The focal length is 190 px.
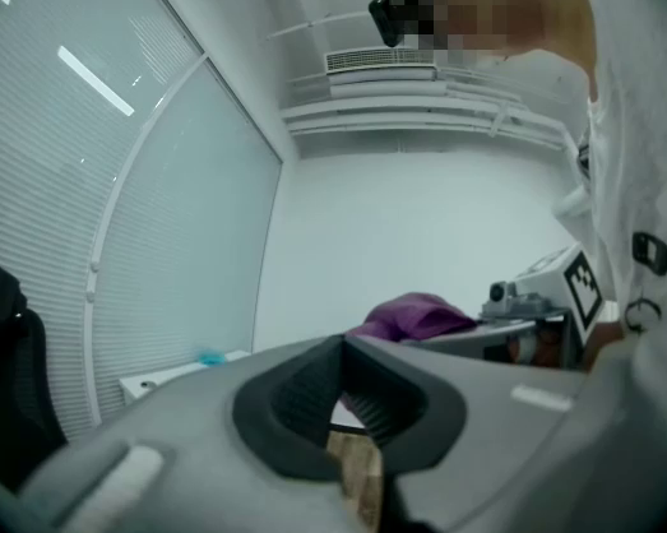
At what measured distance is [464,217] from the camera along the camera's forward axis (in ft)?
4.657

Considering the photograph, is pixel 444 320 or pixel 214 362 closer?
pixel 444 320

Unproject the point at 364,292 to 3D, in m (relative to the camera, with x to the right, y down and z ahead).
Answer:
(0.225, 0.195, 1.408)

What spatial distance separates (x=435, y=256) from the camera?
139.1 centimetres

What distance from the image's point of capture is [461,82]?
3.629ft

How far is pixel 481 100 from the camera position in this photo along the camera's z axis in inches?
42.47

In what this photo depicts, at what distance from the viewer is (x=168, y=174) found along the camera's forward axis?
0.692m

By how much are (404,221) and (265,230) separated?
1.170 meters

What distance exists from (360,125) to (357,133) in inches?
15.40

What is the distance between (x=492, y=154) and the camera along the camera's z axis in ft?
4.918

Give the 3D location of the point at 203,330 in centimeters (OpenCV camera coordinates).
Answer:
(-76.2, 39.8, 100.0)

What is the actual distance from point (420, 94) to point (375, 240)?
4.432ft

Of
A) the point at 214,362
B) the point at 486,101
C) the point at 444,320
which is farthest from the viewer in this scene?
the point at 486,101

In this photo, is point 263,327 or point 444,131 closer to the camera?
point 263,327

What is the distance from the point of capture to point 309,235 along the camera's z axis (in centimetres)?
159.3

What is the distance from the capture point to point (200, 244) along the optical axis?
0.952 metres

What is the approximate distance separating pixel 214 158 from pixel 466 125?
214.6cm

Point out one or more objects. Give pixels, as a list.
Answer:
- cloth (416, 315)
